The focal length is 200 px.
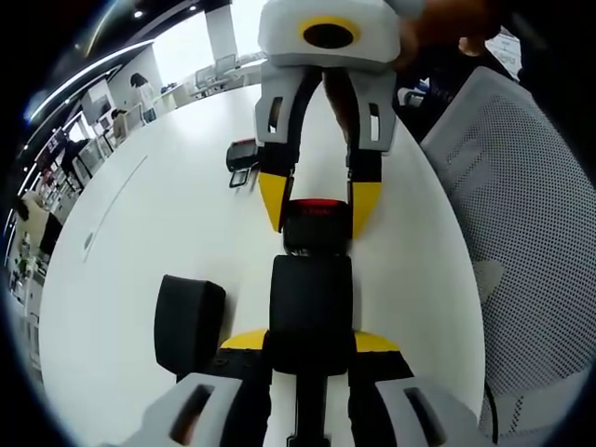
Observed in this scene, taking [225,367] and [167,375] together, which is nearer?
[225,367]

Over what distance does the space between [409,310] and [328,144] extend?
227 millimetres

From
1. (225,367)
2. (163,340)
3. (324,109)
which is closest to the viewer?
(225,367)

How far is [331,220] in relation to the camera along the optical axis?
153 mm

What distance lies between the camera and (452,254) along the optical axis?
0.155m

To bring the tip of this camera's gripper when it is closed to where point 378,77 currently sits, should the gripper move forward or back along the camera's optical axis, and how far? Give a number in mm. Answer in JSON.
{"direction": "back", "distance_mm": 20}

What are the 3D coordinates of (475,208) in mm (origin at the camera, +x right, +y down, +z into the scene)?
(203, -34, 172)

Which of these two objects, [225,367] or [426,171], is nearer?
[225,367]

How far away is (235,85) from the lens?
100.36 inches

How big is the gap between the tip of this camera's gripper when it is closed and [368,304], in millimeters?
51

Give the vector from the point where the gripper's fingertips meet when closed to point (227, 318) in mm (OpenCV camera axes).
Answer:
(-66, 7, 23)

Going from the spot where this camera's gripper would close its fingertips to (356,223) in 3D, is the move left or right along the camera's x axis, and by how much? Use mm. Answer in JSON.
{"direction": "right", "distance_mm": 36}

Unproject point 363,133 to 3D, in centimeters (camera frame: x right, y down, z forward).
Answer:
(4.0, -7.2, 12.2)

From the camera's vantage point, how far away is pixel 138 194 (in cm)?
24.2

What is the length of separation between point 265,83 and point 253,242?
0.135 meters

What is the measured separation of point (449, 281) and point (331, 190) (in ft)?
0.490

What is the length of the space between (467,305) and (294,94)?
225 millimetres

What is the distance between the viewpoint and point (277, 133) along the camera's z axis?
129mm

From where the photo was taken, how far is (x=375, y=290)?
0.477 ft

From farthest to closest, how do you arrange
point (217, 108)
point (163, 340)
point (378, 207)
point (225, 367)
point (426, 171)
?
point (217, 108) → point (426, 171) → point (378, 207) → point (163, 340) → point (225, 367)

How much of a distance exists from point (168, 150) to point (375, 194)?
0.413 m

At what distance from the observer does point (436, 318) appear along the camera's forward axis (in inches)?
5.00

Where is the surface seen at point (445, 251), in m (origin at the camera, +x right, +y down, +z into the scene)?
(0.135, 0.015, 0.157)

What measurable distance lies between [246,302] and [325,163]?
17.9 centimetres

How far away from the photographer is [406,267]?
0.153m

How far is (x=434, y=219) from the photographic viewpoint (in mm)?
177
